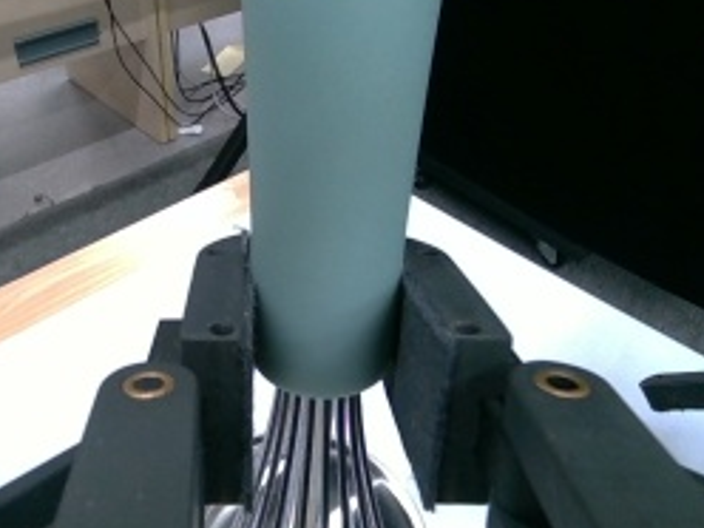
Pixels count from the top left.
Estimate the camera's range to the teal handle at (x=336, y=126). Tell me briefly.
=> The estimated depth of the teal handle at (x=336, y=126) from the camera is 3.0 inches.
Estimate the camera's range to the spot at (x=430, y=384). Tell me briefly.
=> The estimated depth of the spot at (x=430, y=384) from the camera is 3.4 inches.
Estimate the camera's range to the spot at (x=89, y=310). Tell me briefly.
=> The estimated depth of the spot at (x=89, y=310) from the camera is 18.0 inches.
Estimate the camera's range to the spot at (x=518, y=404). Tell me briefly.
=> The estimated depth of the spot at (x=518, y=404) from the camera is 2.8 inches.
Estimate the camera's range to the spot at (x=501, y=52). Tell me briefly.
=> The estimated depth of the spot at (x=501, y=52) from the camera is 41.5 inches.
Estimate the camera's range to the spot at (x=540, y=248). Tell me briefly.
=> The estimated depth of the spot at (x=540, y=248) from the camera is 64.8 inches.
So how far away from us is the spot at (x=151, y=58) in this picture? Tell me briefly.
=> The estimated depth of the spot at (x=151, y=58) from the camera is 62.2 inches.
